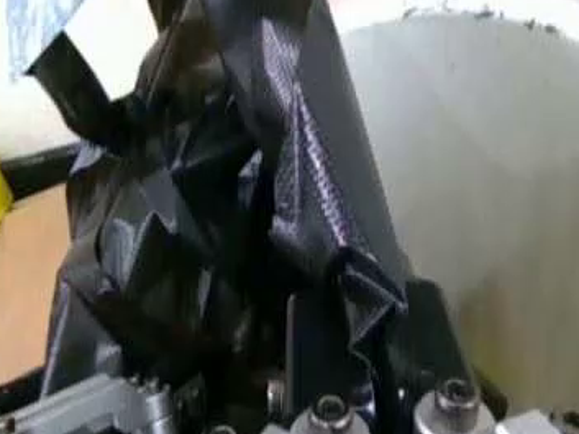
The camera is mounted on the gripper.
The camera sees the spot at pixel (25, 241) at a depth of 22 in.
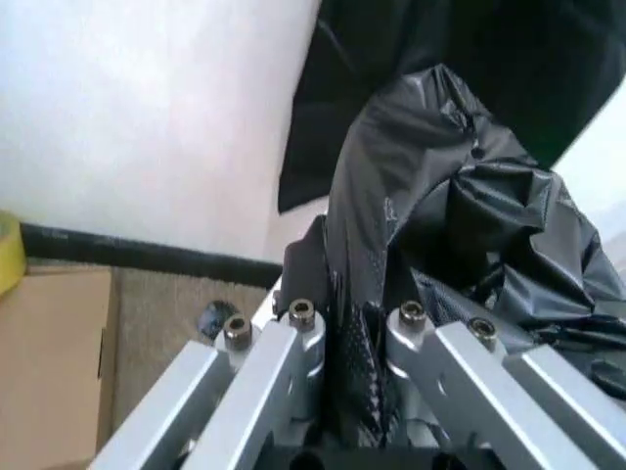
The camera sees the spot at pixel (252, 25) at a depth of 12 in.
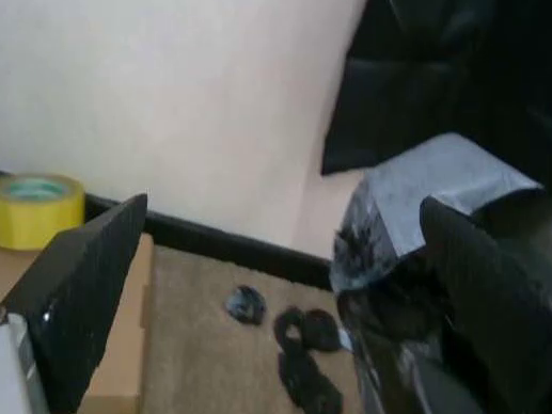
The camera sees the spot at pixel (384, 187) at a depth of 11 in.
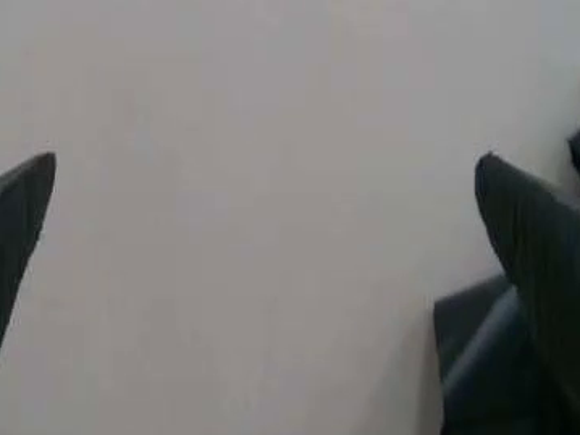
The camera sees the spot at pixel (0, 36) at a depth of 16 in.
